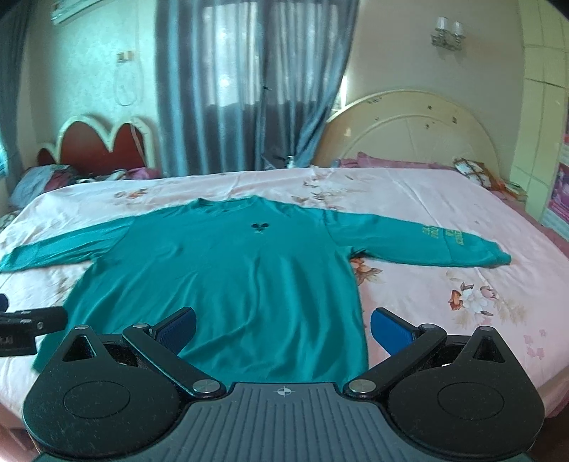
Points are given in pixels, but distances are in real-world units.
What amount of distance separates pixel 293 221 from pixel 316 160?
1.41 m

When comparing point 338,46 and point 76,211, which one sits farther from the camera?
point 338,46

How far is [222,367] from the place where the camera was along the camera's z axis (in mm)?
276

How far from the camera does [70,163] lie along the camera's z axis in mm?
1650

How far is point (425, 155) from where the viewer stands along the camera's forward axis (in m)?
1.81

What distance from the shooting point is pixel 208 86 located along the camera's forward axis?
1.51 metres

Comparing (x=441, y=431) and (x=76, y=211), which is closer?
(x=441, y=431)

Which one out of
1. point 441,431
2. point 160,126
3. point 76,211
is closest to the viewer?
point 441,431

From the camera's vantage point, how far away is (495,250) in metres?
0.44

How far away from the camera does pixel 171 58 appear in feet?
4.42

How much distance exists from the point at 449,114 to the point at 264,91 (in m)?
1.45

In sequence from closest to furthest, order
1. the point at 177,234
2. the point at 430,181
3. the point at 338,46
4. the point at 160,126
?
the point at 177,234 < the point at 430,181 < the point at 338,46 < the point at 160,126

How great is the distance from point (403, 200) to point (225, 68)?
1.51 m

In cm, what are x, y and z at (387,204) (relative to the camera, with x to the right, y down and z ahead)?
(26.8, -10.9, 65.6)

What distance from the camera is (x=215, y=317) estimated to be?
0.34 metres

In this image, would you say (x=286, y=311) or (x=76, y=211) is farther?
(x=76, y=211)

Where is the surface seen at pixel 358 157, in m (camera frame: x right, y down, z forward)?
(0.543, -0.654, 1.835)

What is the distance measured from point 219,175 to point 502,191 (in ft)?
7.74

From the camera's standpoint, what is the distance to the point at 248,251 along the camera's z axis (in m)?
0.48

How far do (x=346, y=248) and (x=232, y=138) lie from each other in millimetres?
1531

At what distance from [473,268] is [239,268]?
0.43 m

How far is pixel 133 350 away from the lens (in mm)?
72

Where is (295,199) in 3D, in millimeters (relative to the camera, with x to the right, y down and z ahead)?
(27, -120, 686)
